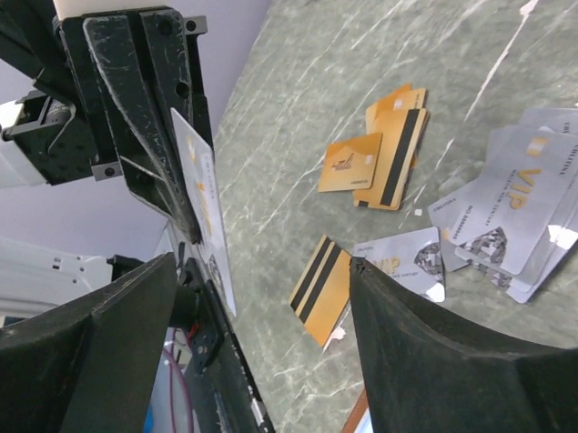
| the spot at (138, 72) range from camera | 20.3 cm |
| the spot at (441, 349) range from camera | 6.6 cm |
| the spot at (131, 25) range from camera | 20.2 cm |
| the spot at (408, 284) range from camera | 30.2 cm |
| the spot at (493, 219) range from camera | 25.7 cm |
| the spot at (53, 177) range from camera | 32.3 cm |
